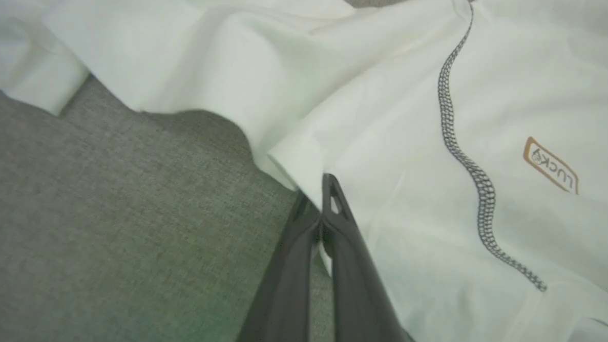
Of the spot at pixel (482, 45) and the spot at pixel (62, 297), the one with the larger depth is the spot at pixel (482, 45).
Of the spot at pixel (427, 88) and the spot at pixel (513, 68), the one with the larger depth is the spot at pixel (513, 68).
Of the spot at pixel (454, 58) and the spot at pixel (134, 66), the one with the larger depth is the spot at pixel (454, 58).
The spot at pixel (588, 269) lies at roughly 147 mm from the camera.
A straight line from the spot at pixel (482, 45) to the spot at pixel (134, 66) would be 231 mm long.
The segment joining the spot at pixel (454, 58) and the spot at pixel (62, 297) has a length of 252 mm.
